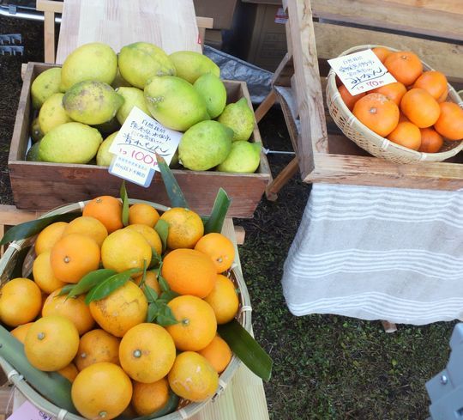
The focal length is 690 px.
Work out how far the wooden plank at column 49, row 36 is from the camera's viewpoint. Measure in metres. 1.47 meters
